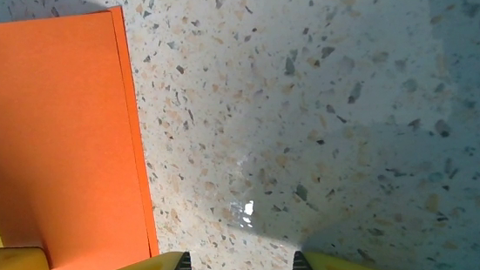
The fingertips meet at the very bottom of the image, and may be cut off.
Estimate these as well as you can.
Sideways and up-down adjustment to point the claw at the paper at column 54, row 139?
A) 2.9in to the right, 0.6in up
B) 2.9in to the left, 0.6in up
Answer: B
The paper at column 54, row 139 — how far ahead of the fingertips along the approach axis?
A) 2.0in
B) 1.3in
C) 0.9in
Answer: A
